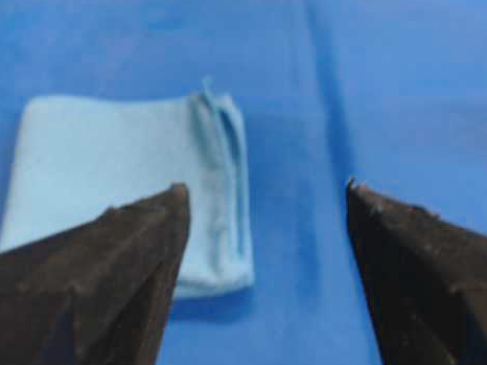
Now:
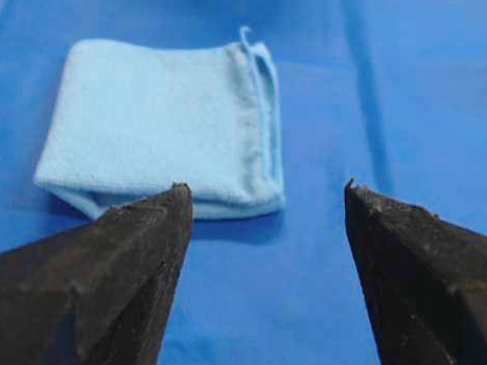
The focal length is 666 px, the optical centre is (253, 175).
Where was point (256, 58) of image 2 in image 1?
[220, 111]
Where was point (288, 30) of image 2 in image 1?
[254, 69]
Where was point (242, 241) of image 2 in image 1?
[211, 321]
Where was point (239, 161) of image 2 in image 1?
[206, 232]
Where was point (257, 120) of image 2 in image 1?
[223, 185]
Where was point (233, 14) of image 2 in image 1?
[196, 51]
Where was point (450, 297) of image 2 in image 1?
on the gripper
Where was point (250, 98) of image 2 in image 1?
[215, 158]
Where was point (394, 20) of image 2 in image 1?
[364, 51]
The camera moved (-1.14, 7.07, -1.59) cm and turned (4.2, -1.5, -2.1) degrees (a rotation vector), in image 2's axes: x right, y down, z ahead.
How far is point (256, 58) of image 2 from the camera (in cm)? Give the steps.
In image 1: (220, 111)
Lens distortion: small
Without the rotation = (220, 111) rotated by (-4.2, 1.5, 2.1) degrees = (239, 159)
Shift in y = 159 - 58 = 101 px
Pixels from centre = 159 - 175 = -16 px
Depth = (focal length * move down - pixels from centre * move ahead) / shift = (666 * 7.07 - (-16) * (-1.59)) / 101 = (4708.62 - 25.44) / 101 = 4683.18 / 101 = 46.4 cm
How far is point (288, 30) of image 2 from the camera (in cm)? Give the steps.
In image 1: (254, 69)
Lens distortion: small
Without the rotation = (254, 69) rotated by (-4.2, 1.5, 2.1) degrees = (274, 119)
Shift in y = 119 - 30 = 89 px
Pixels from centre = 119 - 175 = -56 px
Depth = (focal length * move down - pixels from centre * move ahead) / shift = (666 * 7.07 - (-56) * (-1.59)) / 89 = (4708.62 - 89.04) / 89 = 4619.58 / 89 = 51.9 cm
